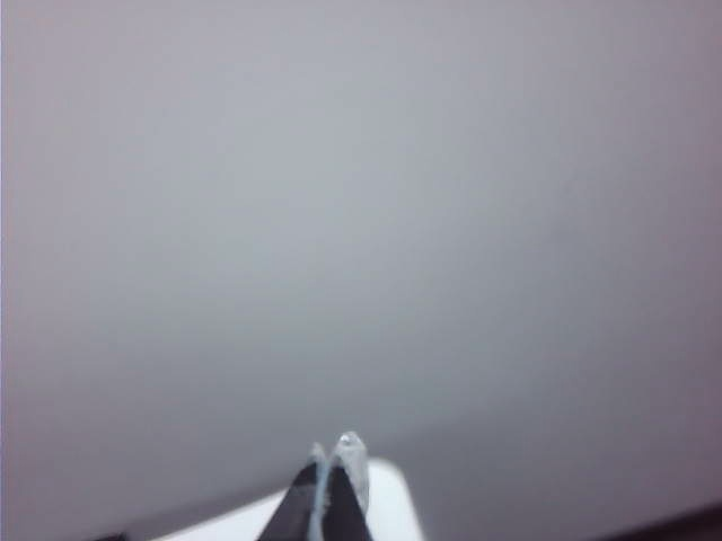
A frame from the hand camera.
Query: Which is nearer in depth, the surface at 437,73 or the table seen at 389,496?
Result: The table seen at 389,496
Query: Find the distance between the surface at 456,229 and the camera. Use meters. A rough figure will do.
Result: Around 0.79m
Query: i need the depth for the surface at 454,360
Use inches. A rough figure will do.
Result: Around 34in
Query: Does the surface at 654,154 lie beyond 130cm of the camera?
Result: No
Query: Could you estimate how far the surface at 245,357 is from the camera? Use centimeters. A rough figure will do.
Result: Around 82cm
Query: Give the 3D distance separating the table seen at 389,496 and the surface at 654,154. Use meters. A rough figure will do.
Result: Around 0.64m
